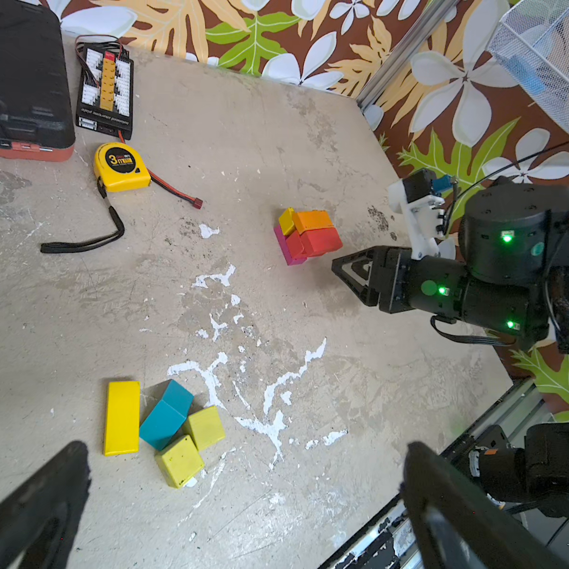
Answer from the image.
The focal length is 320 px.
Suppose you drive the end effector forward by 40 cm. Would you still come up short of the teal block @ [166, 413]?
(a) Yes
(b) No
(b)

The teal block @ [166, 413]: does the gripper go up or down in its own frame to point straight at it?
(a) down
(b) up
(a)

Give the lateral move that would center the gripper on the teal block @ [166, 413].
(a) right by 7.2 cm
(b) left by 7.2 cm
(b)

